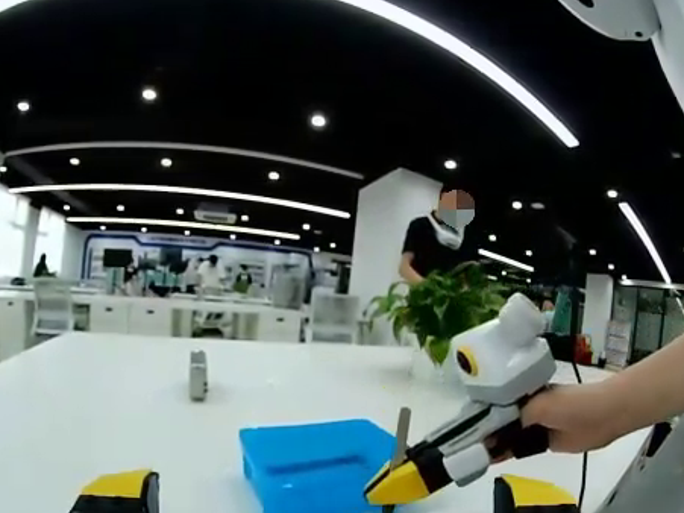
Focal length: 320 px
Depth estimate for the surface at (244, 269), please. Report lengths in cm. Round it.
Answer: Roughly 519 centimeters.
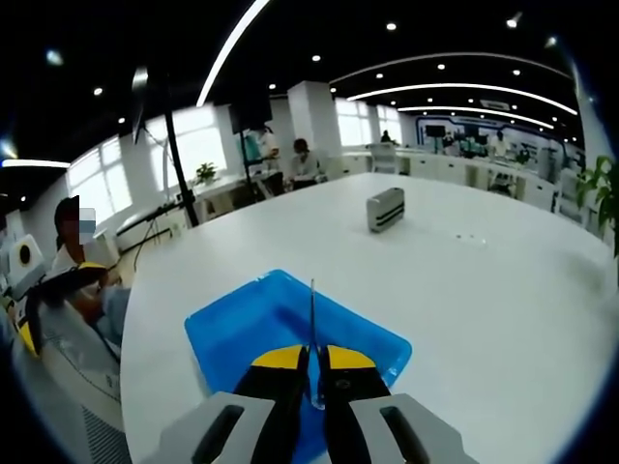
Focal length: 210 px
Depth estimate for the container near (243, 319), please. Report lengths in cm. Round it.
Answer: Roughly 21 centimeters.
